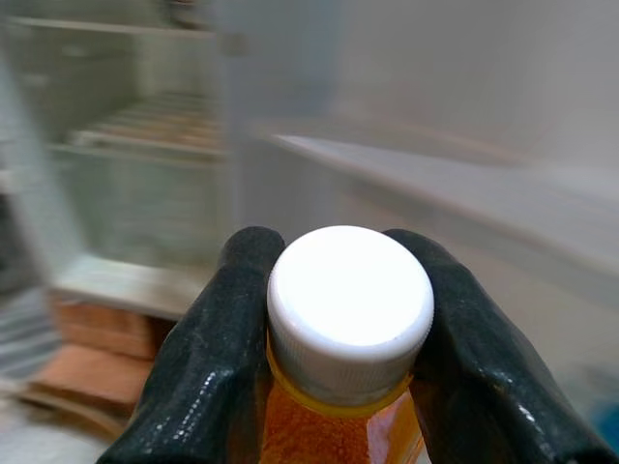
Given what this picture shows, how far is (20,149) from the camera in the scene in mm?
548

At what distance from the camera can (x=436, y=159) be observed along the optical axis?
0.759ft

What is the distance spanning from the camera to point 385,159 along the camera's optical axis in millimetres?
230

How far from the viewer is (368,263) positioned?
7.0 cm

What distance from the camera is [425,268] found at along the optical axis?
0.07 metres

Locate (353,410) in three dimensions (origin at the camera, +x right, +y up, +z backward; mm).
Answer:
(8, -33, -69)

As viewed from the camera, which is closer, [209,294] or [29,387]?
[209,294]

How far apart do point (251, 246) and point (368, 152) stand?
0.17 m

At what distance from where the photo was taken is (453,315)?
63 millimetres

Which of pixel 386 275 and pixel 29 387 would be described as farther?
pixel 29 387

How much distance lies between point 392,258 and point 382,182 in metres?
0.15

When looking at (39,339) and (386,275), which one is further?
(39,339)

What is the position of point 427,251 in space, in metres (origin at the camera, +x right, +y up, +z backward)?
(0.023, -0.005, -0.077)

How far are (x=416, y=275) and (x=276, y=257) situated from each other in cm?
2.7

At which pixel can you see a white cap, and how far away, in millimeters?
(349, 307), 63 millimeters

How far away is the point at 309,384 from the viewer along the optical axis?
0.220 ft

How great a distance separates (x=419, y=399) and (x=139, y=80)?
0.88 metres

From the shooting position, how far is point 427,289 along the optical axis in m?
0.07
